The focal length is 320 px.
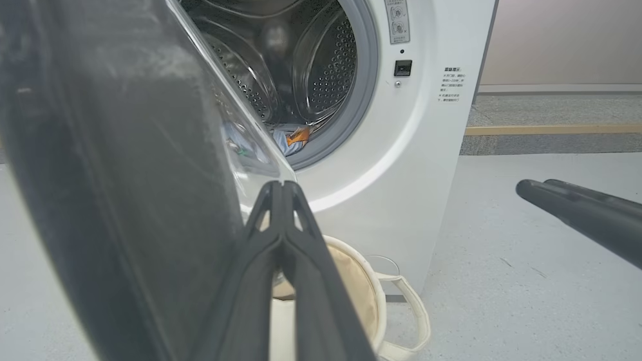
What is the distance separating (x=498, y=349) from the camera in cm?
62.5

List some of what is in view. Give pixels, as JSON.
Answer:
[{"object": "drum", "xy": [280, 47]}]

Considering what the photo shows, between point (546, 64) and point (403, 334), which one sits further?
point (546, 64)

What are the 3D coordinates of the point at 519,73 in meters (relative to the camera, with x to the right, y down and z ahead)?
(0.830, -0.449, 1.367)

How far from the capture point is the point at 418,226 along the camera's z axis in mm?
578

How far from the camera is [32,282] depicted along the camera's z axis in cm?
72.4

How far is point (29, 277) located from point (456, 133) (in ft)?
3.34

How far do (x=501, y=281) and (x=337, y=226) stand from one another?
43.4 centimetres

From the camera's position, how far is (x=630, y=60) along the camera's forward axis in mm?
1323

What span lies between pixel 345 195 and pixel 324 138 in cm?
10.7

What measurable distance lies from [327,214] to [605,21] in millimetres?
1444

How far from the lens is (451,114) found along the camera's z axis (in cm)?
45.9

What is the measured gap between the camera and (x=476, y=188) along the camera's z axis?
1.04 meters

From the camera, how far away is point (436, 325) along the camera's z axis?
25.91 inches

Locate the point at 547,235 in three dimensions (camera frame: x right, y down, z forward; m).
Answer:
(0.580, 0.142, 0.873)

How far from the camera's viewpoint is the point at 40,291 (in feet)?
2.30

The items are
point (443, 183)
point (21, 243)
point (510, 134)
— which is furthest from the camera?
point (510, 134)

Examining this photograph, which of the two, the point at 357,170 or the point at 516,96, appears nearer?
the point at 357,170
